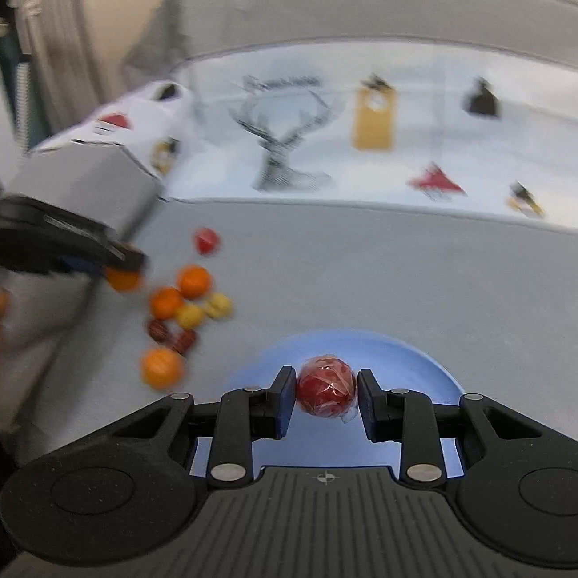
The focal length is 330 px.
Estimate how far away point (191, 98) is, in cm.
50.3
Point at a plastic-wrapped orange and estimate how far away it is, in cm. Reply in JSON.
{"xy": [163, 366], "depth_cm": 26.1}
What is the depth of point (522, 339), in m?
0.276
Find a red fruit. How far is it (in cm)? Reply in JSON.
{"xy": [326, 390], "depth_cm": 13.6}
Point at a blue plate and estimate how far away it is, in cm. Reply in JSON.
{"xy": [316, 442], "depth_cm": 23.5}
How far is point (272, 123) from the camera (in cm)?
51.2
